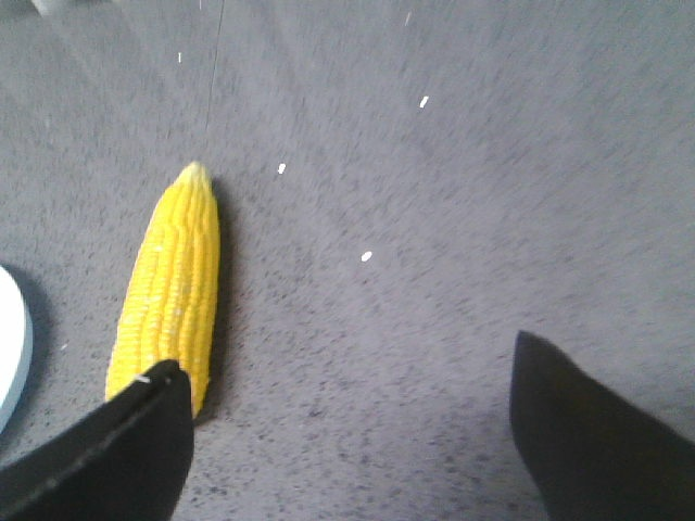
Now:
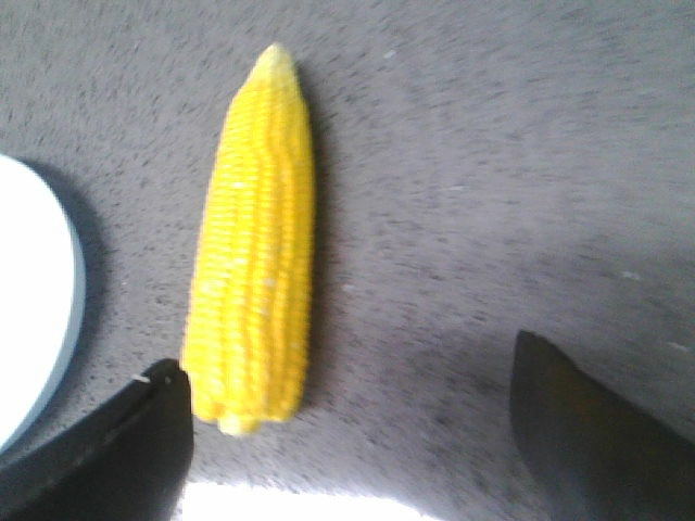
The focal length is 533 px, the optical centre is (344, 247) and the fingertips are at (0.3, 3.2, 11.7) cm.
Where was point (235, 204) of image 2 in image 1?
[155, 261]
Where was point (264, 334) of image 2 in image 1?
[171, 348]
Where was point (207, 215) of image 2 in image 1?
[134, 272]
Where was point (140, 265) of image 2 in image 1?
[80, 331]
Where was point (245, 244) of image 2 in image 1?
[161, 286]
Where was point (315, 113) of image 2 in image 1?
[225, 209]
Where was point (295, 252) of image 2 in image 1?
[200, 294]
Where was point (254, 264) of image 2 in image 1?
[166, 300]
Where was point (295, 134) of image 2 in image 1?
[206, 216]
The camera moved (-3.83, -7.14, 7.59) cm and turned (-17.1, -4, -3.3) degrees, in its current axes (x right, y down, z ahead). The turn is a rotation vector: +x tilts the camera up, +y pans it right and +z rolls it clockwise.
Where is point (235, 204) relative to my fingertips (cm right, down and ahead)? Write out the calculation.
In image 1: (155, 261)
Lens distortion: small
Corrected for the turn = (155, 261) rotated by (17.1, 4, 3.3) degrees = (194, 89)
Disparity in y = 89 − 204 = -115 px
Pixels from centre = 89 − 247 = -158 px
Depth = (focal length × move down − pixels from centre × move ahead) ÷ disparity = (533 × (-7.14) − (-158) × 7.59) ÷ (-115) = (-3805.62 − (-1199.22)) ÷ (-115) = -2606.4 ÷ (-115) = 22.7 cm
Right of the camera = (x − centre x) × depth ÷ focal length = (235 − 344) × 22.7 ÷ 533 = -4.6 cm
Down from the camera = (y − centre y) × depth ÷ focal length = (204 − 247) × 22.7 ÷ 533 = -1.8 cm
From the fingertips = (right, down, depth) − fingertips = (-4.6, -1.8, 22.7) − (0.3, 3.2, 11.7) = (-4.9, -5.0, 11.0) cm
Between the fingers? no
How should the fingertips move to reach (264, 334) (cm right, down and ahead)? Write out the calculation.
In image 1: (171, 348)
Lens distortion: small
Corrected for the turn = (171, 348) rotated by (17.1, 4, 3.3) degrees = (212, 178)
Disparity in y = 178 − 334 = -156 px
Pixels from centre = 178 − 247 = -69 px
Depth = (focal length × move down − pixels from centre × move ahead) ÷ disparity = (533 × (-7.14) − (-69) × 7.59) ÷ (-156) = (-3805.62 − (-523.71)) ÷ (-156) = -3281.91 ÷ (-156) = 21.0 cm
Right of the camera = (x − centre x) × depth ÷ focal length = (264 − 344) × 21.0 ÷ 533 = -3.2 cm
Down from the camera = (y − centre y) × depth ÷ focal length = (334 − 247) × 21.0 ÷ 533 = 3.4 cm
From the fingertips = (right, down, depth) − fingertips = (-3.2, 3.4, 21.0) − (0.3, 3.2, 11.7) = (-3.5, 0.2, 9.3) cm
Between the fingers? no
